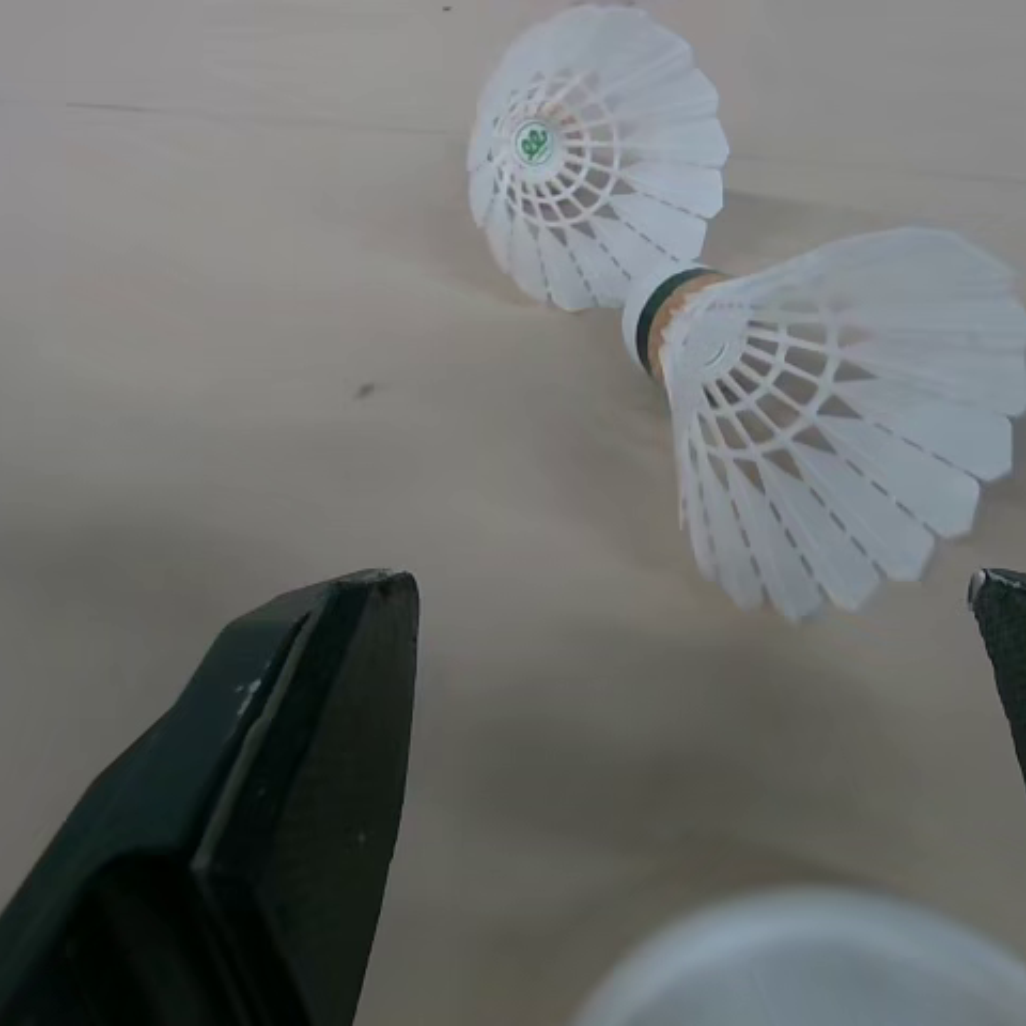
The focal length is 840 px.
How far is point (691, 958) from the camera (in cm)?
9.2
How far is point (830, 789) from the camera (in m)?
0.105
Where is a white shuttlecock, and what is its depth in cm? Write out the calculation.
Pixel: (597, 159)
Opposite edges: (480, 224), (710, 85)
Apparent size = sqrt((710 - 480)**2 + (224 - 85)**2) = 269 px
Actual size ~ 6.0 cm
Distance from the camera = focal length * actual size / apparent size = 840 * 6.0 / 269 = 18.7 cm
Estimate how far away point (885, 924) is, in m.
0.093
